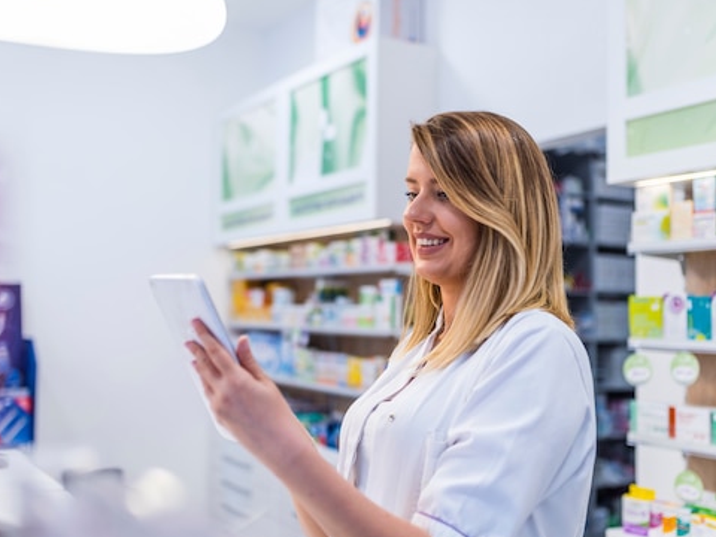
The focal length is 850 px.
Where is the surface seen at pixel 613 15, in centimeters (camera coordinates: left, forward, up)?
(-94, 318, 93)

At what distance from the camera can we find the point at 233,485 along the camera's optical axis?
19.6 feet

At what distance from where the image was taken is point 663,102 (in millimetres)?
2988

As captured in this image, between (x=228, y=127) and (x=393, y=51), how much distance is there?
198 centimetres

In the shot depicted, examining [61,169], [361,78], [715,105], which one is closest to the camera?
[715,105]

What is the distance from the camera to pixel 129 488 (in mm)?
1239

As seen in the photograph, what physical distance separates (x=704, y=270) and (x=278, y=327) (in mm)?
3209

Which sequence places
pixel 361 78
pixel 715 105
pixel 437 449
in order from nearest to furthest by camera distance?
pixel 437 449 → pixel 715 105 → pixel 361 78

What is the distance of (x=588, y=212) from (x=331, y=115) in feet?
6.11

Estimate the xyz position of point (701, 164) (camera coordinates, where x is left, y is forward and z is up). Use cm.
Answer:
(-114, 286, 34)

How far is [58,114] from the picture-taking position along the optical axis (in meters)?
5.95

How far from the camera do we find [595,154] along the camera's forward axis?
582cm

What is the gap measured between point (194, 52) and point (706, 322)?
4.69 m

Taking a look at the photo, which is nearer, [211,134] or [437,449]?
[437,449]

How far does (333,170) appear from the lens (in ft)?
16.6

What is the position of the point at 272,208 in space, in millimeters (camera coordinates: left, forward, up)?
(577, 5721, 406)

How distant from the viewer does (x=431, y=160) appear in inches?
51.0

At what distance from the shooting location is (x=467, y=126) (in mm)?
1302

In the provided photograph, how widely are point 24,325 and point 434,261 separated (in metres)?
5.08

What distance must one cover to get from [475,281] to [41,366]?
5191mm

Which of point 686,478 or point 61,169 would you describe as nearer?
point 686,478

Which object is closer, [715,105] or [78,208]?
[715,105]

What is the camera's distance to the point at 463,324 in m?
1.29
